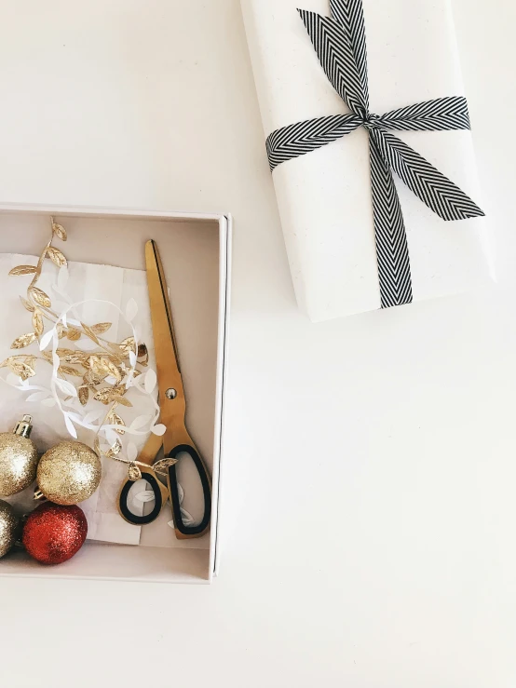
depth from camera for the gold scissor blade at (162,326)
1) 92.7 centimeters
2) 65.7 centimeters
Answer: 2)
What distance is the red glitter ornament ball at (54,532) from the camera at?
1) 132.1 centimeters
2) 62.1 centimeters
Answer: 2)
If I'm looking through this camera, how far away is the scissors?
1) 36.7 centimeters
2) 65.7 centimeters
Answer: 2)
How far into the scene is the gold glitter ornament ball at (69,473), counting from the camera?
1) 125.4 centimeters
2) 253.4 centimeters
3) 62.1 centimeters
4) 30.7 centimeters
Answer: 3)
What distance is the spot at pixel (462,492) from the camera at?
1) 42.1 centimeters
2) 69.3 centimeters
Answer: 2)
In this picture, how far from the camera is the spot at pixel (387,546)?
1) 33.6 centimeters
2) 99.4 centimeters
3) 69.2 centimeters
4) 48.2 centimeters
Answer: 3)
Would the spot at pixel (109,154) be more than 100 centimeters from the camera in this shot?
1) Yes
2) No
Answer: 2)
